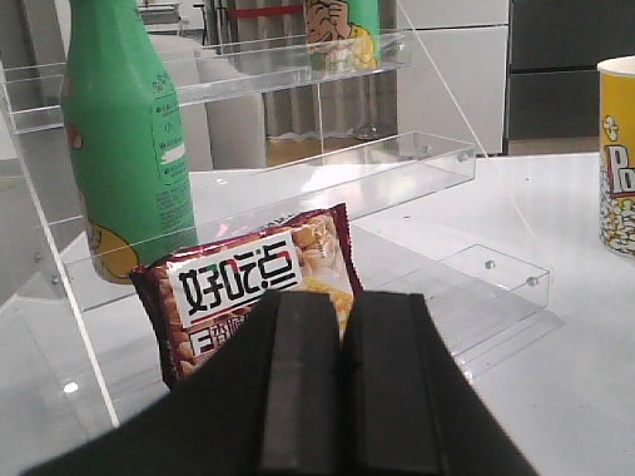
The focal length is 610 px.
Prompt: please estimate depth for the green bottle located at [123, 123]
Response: 34.5 centimeters.

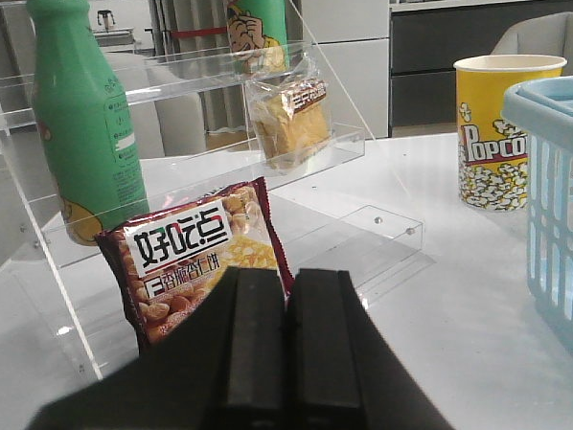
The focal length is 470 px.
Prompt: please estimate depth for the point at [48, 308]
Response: 47.9 centimeters.

